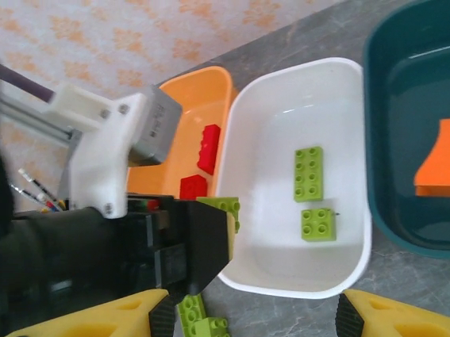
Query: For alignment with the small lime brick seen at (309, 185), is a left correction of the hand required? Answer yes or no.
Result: no
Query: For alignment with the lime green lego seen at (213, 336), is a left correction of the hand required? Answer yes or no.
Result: yes
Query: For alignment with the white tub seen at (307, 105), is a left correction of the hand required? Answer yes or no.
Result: no
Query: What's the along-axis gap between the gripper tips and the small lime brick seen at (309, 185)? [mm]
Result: 247 mm
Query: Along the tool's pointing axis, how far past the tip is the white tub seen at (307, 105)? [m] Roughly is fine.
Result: 0.33 m
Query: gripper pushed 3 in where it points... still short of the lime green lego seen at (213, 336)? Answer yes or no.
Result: yes
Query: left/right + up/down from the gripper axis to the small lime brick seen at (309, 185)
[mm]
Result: right: 62 mm, then down: 79 mm
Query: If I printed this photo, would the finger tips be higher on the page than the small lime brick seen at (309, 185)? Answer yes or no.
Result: no
